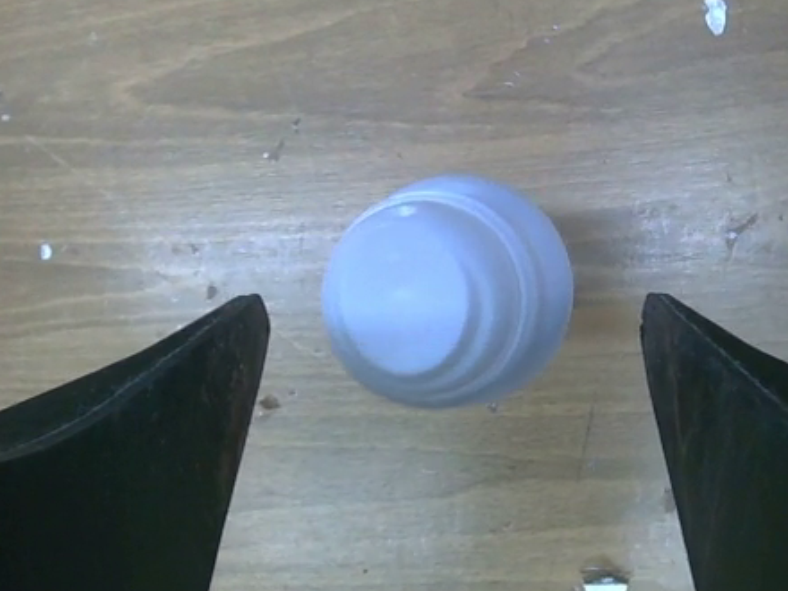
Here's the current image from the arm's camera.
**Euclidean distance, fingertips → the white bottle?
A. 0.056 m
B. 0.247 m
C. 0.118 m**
A

